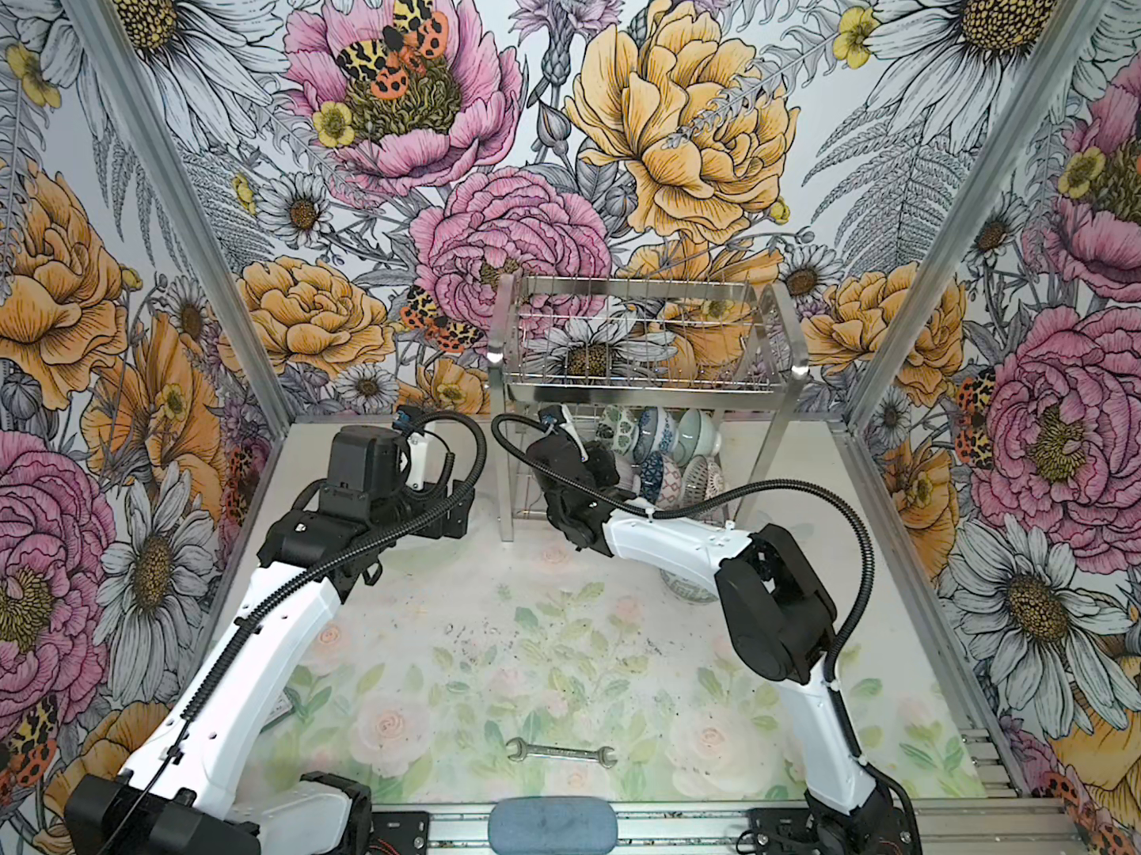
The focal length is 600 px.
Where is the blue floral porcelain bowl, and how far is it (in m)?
(667, 426), 1.053 m
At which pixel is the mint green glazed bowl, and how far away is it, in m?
(697, 434), 1.052 m
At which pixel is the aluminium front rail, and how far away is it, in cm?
(962, 841), 78.3 cm
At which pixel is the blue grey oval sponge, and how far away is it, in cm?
(517, 827), 74.5 cm
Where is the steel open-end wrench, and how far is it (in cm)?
(524, 748), 82.2 cm
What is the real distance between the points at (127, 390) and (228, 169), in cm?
35.6
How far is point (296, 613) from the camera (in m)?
0.474
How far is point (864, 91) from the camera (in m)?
0.823
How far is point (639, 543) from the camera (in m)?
0.692
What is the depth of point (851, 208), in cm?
94.9
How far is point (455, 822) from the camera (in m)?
0.785
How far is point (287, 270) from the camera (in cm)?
100.5
